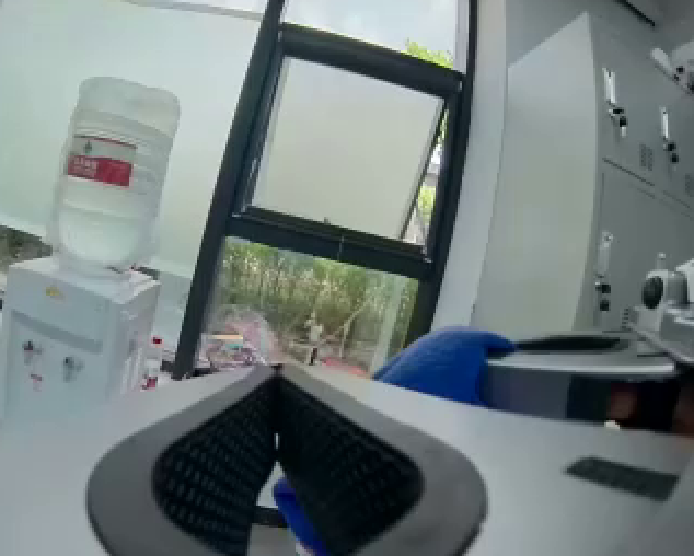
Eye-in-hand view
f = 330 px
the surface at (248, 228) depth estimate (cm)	122.1
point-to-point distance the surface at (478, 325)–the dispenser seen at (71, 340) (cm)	116.3
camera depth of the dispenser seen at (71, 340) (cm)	56.7
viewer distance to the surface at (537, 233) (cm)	92.7
